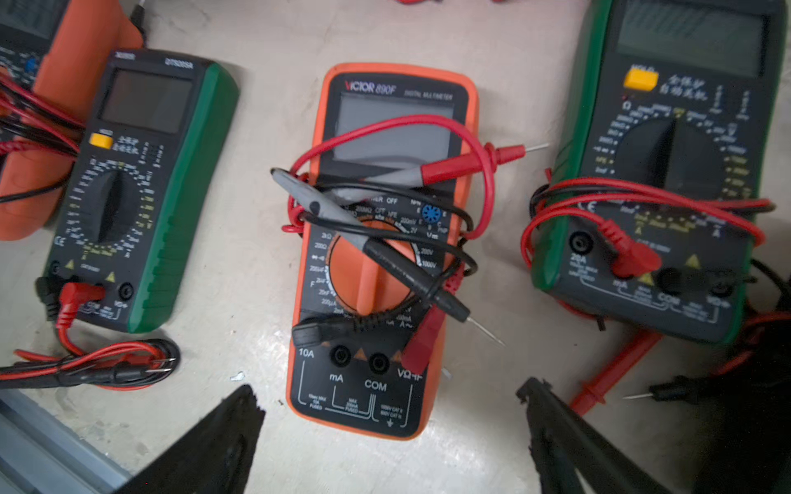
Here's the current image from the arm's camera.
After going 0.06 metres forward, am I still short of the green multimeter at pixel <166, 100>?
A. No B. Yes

B

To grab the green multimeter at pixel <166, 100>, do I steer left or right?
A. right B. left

B

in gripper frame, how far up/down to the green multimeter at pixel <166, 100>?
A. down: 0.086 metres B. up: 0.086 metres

B

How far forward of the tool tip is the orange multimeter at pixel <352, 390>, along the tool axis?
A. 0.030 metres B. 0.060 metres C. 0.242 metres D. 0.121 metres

A

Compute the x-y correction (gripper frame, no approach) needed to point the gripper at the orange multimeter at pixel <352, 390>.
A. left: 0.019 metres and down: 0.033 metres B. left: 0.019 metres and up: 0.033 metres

A

